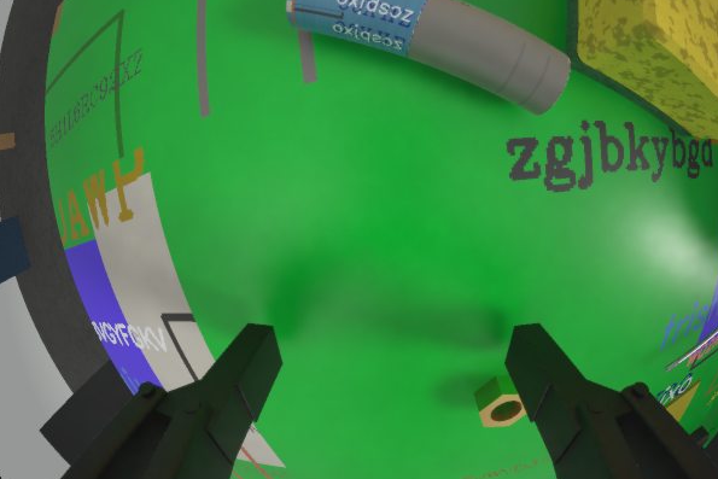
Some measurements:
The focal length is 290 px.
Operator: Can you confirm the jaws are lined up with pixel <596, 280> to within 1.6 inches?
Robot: No
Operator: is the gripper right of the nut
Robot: No
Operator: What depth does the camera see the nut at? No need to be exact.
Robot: 3 inches
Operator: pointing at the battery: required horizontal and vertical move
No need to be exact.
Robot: Right 0 inches; up 3 inches
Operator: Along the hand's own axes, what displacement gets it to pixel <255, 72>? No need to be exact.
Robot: Left 2 inches; up 3 inches; forward 0 inches
